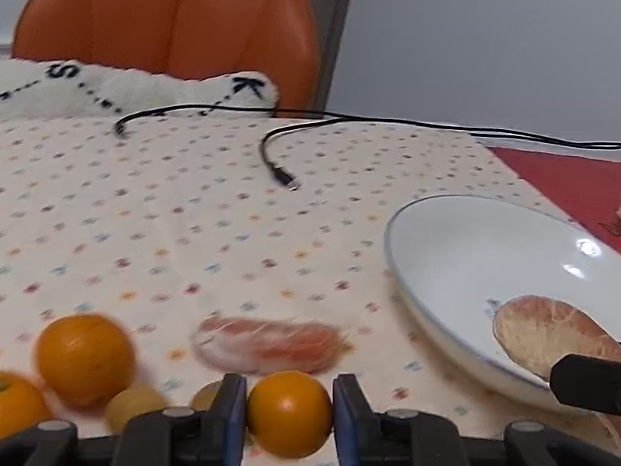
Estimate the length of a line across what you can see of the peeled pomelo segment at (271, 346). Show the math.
True size ≈ 7.3 cm
Edge pixels: (192, 341), (340, 352)
Size in pixels = sqrt((340 - 192)^2 + (352 - 341)^2) = 148 px
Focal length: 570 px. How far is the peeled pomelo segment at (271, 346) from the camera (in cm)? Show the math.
Distance from the camera = focal length * true size / size in pixels = 570 * 7.3 / 148 = 28.1 cm
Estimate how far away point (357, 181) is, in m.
0.484
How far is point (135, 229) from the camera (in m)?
0.355
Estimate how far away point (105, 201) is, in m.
0.377
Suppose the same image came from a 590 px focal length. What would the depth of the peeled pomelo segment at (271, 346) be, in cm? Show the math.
Distance from the camera = focal length * true size / size in pixels = 590 * 7.3 / 148 = 29.1 cm
